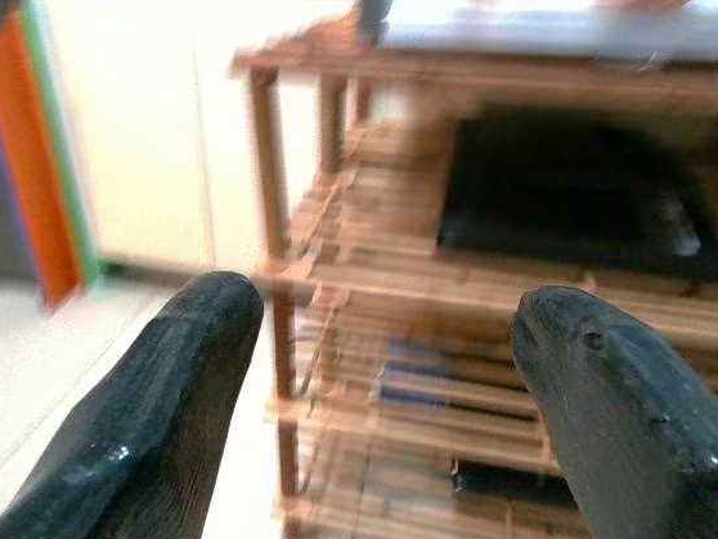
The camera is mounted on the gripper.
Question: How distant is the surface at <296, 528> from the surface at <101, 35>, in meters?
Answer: Roughly 0.843 meters.

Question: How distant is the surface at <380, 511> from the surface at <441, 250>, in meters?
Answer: Roughly 0.467 meters.

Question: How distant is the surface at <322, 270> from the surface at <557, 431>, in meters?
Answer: Roughly 0.422 meters.

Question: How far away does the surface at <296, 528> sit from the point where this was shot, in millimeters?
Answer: Its depth is about 753 millimeters.

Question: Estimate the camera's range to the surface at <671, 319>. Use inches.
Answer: Close to 18.6 inches.

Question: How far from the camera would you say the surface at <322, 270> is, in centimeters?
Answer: Approximately 50.6 centimeters.

